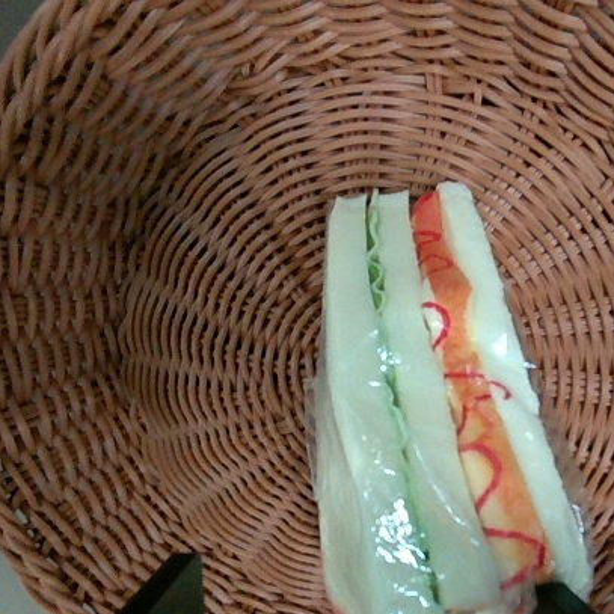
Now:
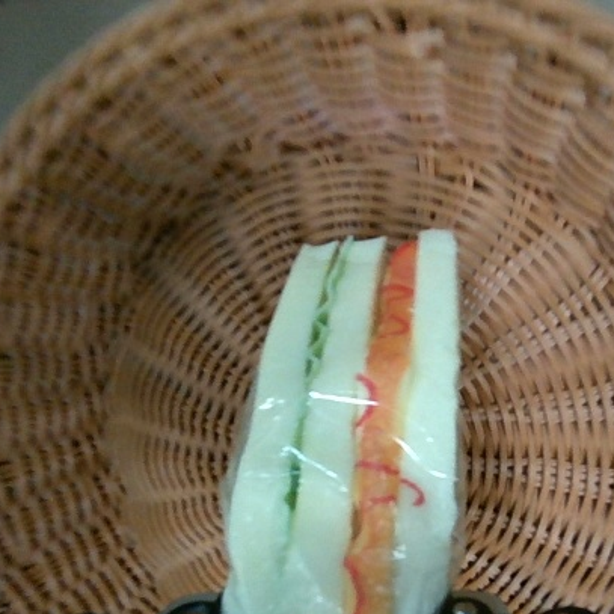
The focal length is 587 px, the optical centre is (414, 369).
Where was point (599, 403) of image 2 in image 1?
[611, 313]
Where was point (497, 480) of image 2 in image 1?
hidden
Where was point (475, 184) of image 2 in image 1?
[484, 101]
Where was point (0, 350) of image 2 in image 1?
[16, 289]
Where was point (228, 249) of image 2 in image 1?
[237, 179]
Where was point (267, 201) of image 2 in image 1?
[274, 127]
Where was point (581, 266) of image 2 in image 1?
[590, 179]
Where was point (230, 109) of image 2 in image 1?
[234, 30]
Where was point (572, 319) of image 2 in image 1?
[583, 232]
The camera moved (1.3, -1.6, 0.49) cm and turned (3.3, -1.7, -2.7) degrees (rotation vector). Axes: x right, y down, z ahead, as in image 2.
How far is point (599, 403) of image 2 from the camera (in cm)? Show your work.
In image 1: (611, 313)
Lens distortion: small
With the camera's turn undone = (611, 313) rotated by (-3.3, 1.7, 2.7) degrees = (632, 356)
Parallax in y = 356 − 403 = -47 px
Pixels from centre = 356 − 369 = -13 px
Depth = (focal length × move down − pixels from centre × move ahead) / parallax = (587 × (-1.6) − (-13) × 0.49) / (-47) = (-939.2 − (-6.37)) / (-47) = -932.83 / (-47) = 19.8 cm
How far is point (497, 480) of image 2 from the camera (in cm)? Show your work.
In image 1: hidden, so can't triangulate
Depth by eye ≈ 21.2 cm
